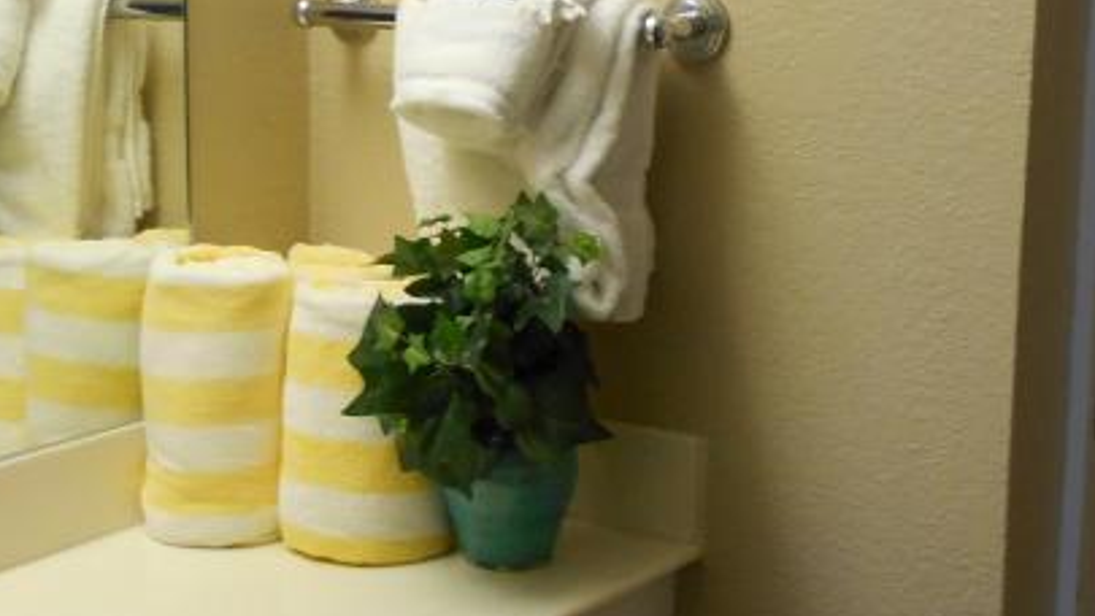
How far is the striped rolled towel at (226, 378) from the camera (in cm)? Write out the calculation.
Endpoints: (220, 245), (202, 548)
Real span ≈ 30.8 cm
Span in the image = √((220 − 202)² + (548 − 245)²) = 304 px
Focal length ≈ 2080 px
Depth = focal length × real span / span in the image = 2080 × 30.8 / 304 = 210.7 cm
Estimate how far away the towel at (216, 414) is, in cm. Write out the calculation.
Endpoints: (220, 245), (201, 548)
Real span ≈ 30.9 cm
Span in the image = √((220 − 201)² + (548 − 245)²) = 304 px
Depth = focal length × real span / span in the image = 2080 × 30.9 / 304 = 211.4 cm
